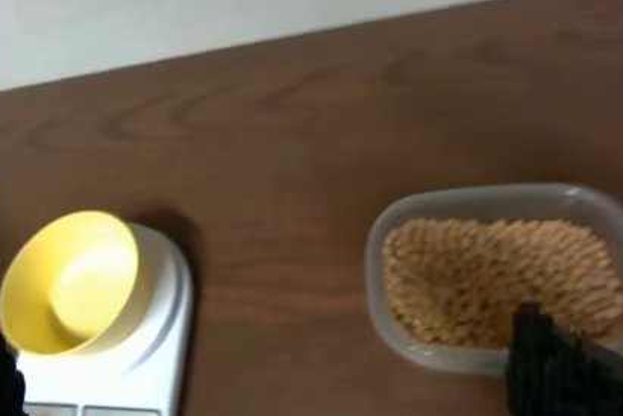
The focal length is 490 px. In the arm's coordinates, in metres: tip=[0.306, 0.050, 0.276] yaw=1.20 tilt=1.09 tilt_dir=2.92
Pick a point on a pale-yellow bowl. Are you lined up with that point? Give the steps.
Pale-yellow bowl: at (67, 283)
Spot straight below the gripper: below the image
Error right in the image ≈ -0.235 m
Error up in the image ≈ 0.165 m
Image right, in the arm's axes = (cos(yaw), sin(yaw)) = (cos(1.20), sin(1.20)) = (0.362, 0.932)
Image up, in the arm's axes = (-sin(yaw), cos(yaw)) = (-0.932, 0.362)
Move = error right · image right + error up · image up = -0.235 · (0.362, 0.932) + 0.165 · (-0.932, 0.362) = (-0.239, -0.159) m
Goal = tip + move = (0.306, 0.050) + (-0.239, -0.159) = (0.067, -0.109) m
Distance to move = √((-0.239)² + (-0.159)²) = 0.287 m
Lined up (within 0.02 m)? 0.287 ≥ 0.02, so no
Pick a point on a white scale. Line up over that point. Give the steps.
White scale: at (161, 339)
Spot straight below the gripper: below the image
Error right in the image ≈ -0.148 m
Error up in the image ≈ 0.114 m
Image right, in the arm's axes = (cos(yaw), sin(yaw)) = (cos(1.20), sin(1.20)) = (0.362, 0.932)
Image up, in the arm's axes = (-sin(yaw), cos(yaw)) = (-0.932, 0.362)
Move = error right · image right + error up · image up = -0.148 · (0.362, 0.932) + 0.114 · (-0.932, 0.362) = (-0.160, -0.097) m
Goal = tip + move = (0.306, 0.050) + (-0.160, -0.097) = (0.146, -0.047) m
Distance to move = √((-0.160)² + (-0.097)²) = 0.187 m
Lined up before the move (within 0.02 m)? 0.187 ≥ 0.02, so no
